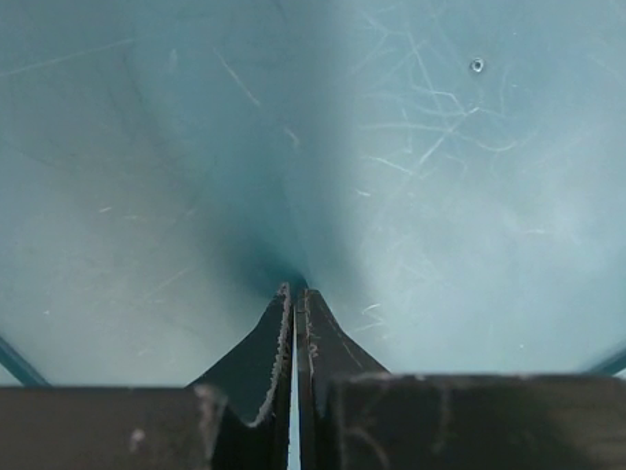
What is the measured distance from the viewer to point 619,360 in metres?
0.169

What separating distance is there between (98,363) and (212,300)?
3.9 centimetres

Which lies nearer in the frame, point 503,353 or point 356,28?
point 356,28

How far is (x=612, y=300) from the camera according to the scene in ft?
0.530

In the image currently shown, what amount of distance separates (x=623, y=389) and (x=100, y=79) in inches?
5.01

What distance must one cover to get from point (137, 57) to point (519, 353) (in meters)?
0.137

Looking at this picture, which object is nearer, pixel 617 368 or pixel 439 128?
pixel 439 128

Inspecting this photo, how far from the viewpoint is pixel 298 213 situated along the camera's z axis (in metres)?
0.144

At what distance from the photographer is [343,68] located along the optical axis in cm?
13.2

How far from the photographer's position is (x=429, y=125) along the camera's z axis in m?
0.139

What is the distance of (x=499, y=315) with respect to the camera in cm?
16.0

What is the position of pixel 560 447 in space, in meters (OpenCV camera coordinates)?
(0.015, 0.013, 0.032)

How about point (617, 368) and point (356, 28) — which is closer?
point (356, 28)

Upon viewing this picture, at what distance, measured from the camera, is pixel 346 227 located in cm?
14.7

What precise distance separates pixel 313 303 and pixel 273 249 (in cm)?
2.4

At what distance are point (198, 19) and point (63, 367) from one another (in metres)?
0.104

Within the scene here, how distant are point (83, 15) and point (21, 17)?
14mm

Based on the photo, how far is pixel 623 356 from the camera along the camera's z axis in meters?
0.169

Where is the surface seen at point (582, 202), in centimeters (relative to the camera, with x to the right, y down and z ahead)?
(7.5, -0.9, 15.0)

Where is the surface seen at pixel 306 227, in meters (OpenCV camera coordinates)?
(-0.002, -0.002, 0.146)

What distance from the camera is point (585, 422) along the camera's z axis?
0.107ft
